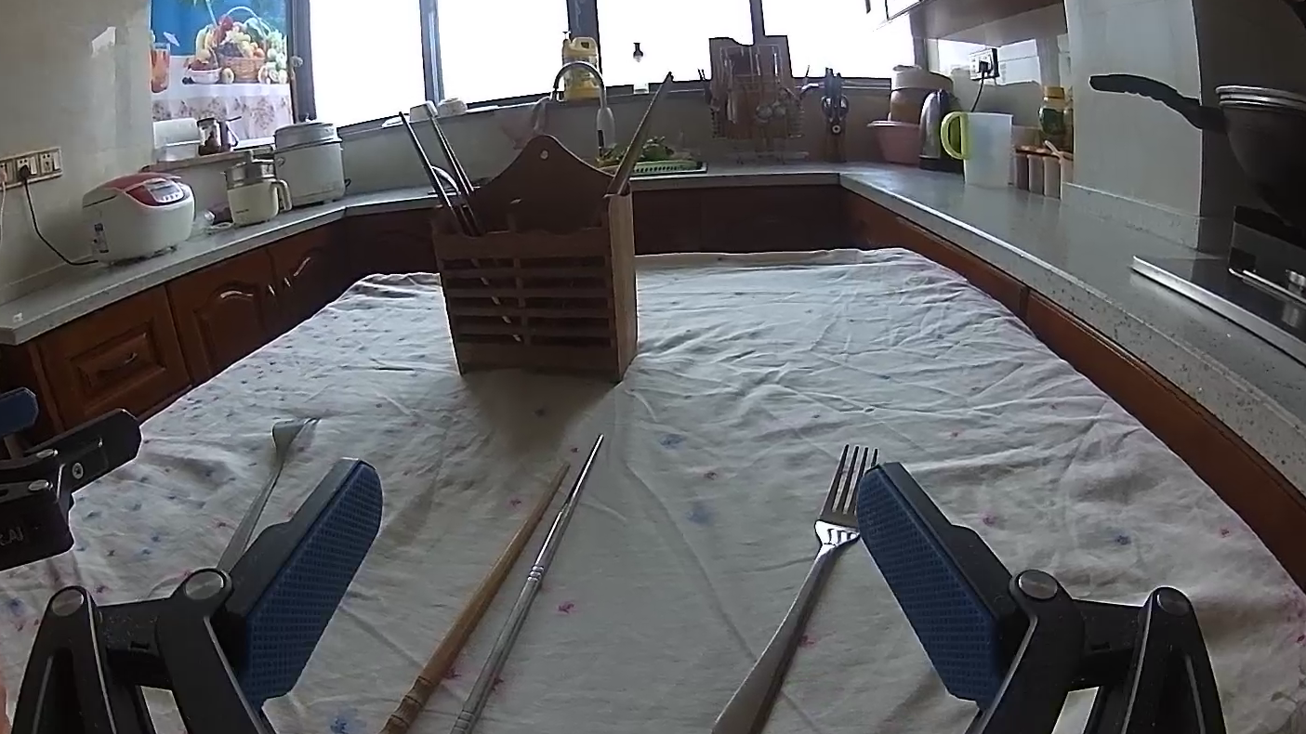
Compute the norm of the vector from the floral cloth at (771, 362) to the wooden chopstick at (429, 676). [centimetres] Tell me briefly. My estimate is 33.5 centimetres.
Edge to edge, how wide is the slatted wooden utensil holder at (538, 294)? [centimetres] Tell me briefly. I'd put it at 15.6 centimetres.
In this image, which is closer: the wooden chopstick at (429, 676) or the slatted wooden utensil holder at (538, 294)? Tell me briefly. The wooden chopstick is closer to the camera.
Tell me how far into the scene the floral cloth at (771, 362) sits, measured from the camera. [centimetres] Tell me briefly. It's 43.2 centimetres away.
